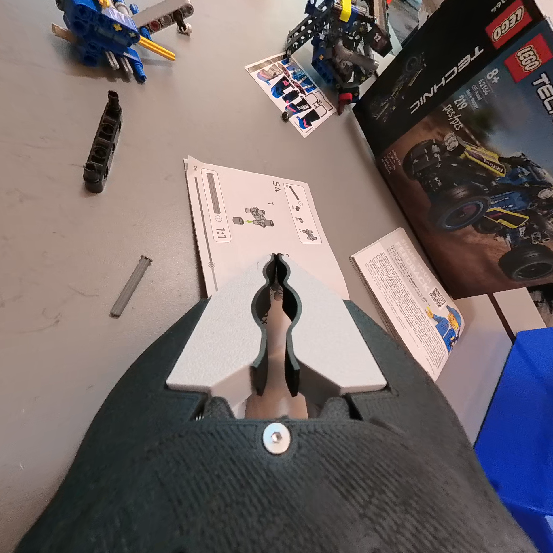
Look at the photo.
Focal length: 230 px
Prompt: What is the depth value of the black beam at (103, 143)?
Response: approx. 12.3 centimeters

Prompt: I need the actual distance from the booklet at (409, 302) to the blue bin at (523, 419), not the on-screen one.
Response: approx. 15.2 centimeters

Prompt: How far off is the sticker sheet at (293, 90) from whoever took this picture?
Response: approx. 23.4 centimeters

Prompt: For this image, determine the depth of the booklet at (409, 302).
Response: approx. 22.3 centimeters

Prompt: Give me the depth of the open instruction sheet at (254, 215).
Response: approx. 16.7 centimeters

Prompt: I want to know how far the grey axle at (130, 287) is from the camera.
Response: approx. 11.5 centimeters

